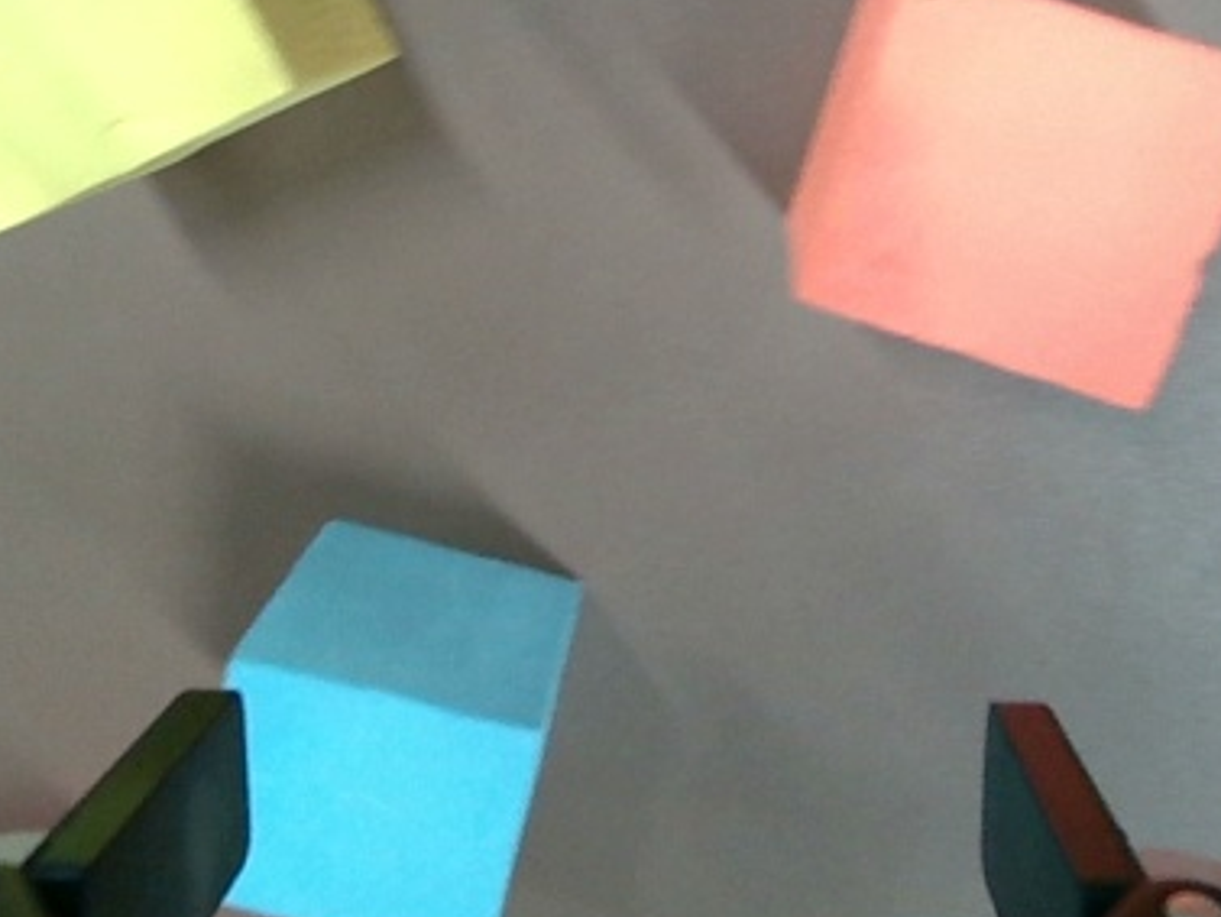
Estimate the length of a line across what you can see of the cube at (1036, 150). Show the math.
Real size: about 5.8 cm
Opposite edges: (969, 355), (1084, 7)
Size in the image = sqrt((1084 - 969)^2 + (355 - 7)^2) = 367 px
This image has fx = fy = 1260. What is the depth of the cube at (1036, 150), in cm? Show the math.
Distance = focal length * real size / size in the image = 1260 * 5.8 / 367 = 19.9 cm
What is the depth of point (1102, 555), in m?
0.28
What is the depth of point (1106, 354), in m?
0.21
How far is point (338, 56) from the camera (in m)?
0.23
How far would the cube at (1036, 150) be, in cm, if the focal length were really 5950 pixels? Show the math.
Distance = focal length * real size / size in the image = 5950 * 5.8 / 367 = 94.0 cm
